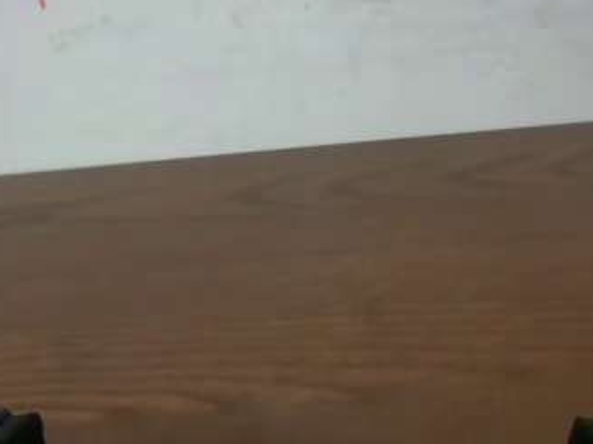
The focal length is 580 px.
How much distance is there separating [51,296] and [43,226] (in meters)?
0.117

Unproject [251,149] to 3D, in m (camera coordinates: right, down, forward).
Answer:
(-0.047, -0.076, 0.617)

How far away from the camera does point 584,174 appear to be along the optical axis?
51.1cm

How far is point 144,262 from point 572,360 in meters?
0.305

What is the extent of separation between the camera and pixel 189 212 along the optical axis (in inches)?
20.34

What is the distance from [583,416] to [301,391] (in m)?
0.146

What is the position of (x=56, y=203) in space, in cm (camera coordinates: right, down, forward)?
(-22.7, -1.8, 55.5)

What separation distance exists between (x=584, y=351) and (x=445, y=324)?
80 mm

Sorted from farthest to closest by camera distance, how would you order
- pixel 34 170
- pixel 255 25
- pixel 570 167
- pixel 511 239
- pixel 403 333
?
pixel 34 170 → pixel 255 25 → pixel 570 167 → pixel 511 239 → pixel 403 333

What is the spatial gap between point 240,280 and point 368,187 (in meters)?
0.167

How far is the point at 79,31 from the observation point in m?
0.555

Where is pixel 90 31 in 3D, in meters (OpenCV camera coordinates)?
(-0.194, -0.180, 0.555)

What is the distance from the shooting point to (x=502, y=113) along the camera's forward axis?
0.607m

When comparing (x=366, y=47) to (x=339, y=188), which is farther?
(x=366, y=47)

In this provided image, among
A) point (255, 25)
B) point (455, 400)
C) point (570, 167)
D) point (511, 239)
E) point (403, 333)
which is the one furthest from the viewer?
point (255, 25)

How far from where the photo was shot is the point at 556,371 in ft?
1.036

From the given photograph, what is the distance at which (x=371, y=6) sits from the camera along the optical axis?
1.807 feet

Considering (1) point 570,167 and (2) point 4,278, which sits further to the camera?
(1) point 570,167

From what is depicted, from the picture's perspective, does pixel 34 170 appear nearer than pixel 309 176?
No

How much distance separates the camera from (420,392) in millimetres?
311

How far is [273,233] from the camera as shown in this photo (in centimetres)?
47.0

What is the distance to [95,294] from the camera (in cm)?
42.0

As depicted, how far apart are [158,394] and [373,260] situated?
0.587ft
